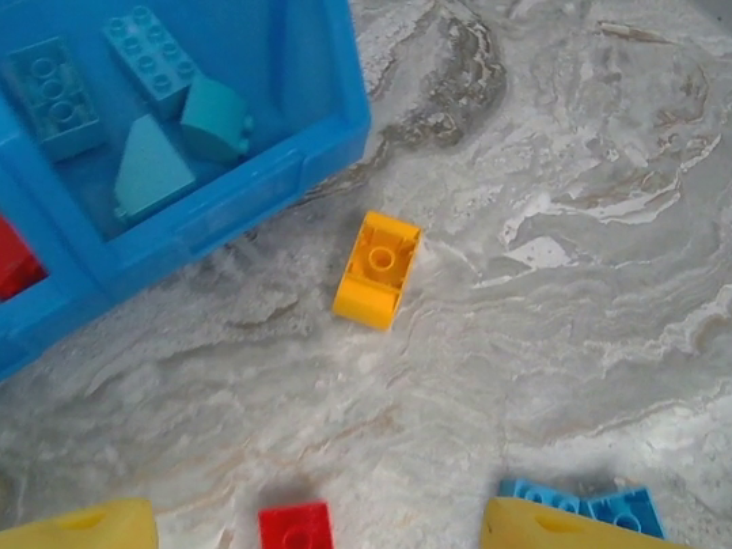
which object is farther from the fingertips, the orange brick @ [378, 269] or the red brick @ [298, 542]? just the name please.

The orange brick

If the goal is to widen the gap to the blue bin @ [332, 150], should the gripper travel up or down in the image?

Down

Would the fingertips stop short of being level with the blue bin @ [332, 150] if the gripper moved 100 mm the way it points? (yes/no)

Yes

